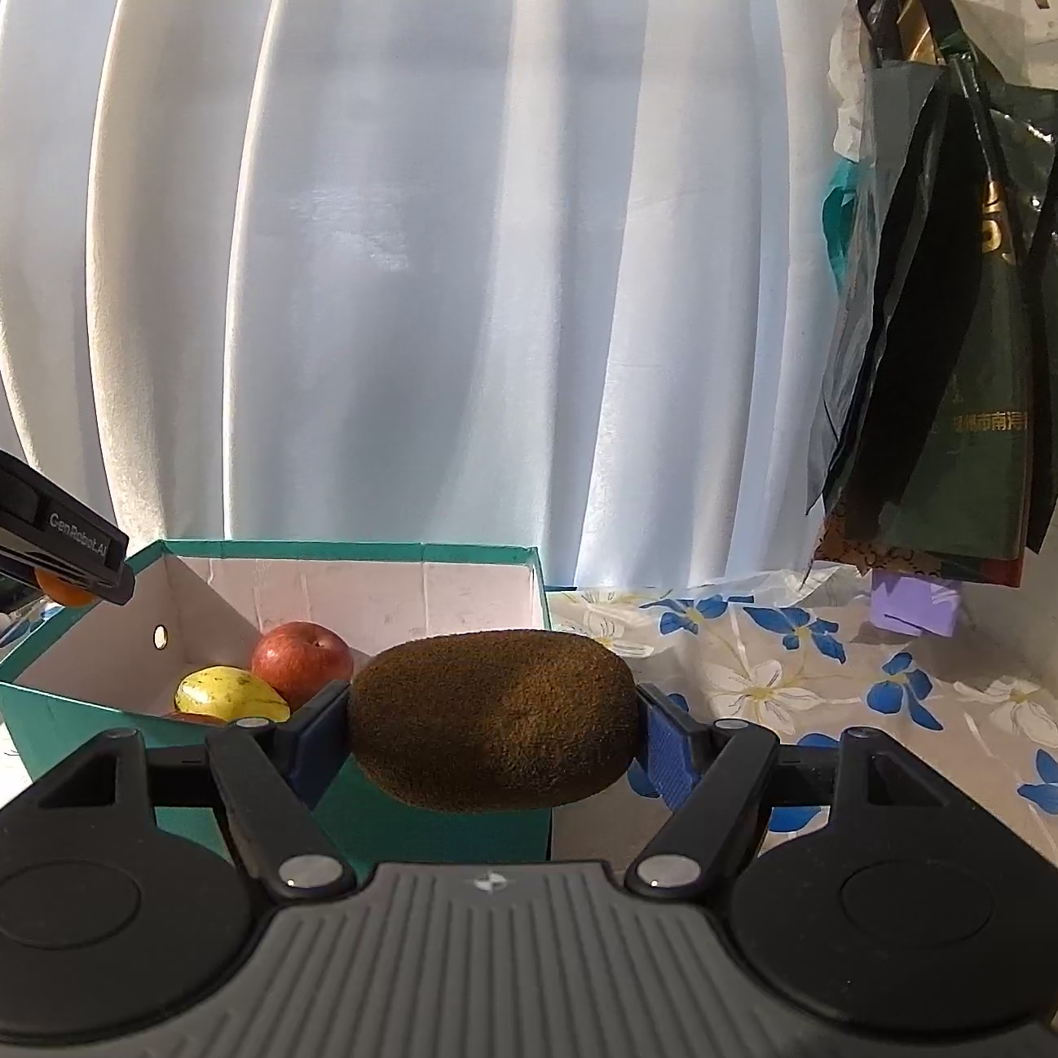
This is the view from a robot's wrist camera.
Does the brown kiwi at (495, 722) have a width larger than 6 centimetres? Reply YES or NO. NO
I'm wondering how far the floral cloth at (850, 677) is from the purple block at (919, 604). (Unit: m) 0.096 metres
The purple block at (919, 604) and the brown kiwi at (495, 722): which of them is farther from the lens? The purple block
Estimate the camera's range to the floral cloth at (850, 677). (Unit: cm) 43.2 centimetres
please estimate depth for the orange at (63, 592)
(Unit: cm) 17.6 centimetres
